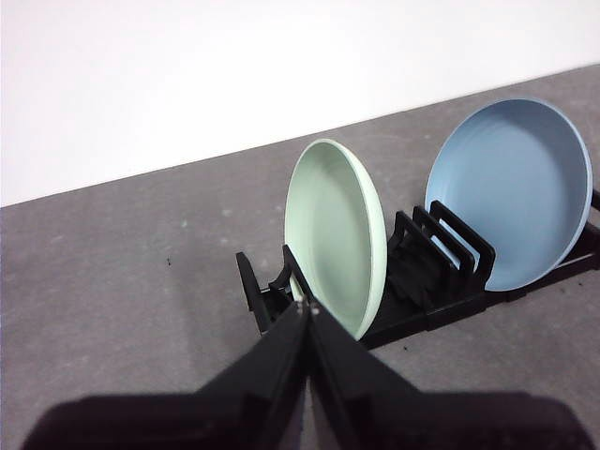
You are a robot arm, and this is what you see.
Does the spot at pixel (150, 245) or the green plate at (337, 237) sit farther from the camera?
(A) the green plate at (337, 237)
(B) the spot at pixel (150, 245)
B
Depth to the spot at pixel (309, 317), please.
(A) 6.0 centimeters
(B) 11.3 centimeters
B
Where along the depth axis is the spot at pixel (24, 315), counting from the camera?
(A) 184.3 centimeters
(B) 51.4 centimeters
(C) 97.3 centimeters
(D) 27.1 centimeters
B
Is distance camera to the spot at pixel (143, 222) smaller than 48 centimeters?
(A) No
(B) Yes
A
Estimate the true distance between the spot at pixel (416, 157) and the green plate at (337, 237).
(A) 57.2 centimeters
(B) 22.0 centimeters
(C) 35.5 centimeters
C
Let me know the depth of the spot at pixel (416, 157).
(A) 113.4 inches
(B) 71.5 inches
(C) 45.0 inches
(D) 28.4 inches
D
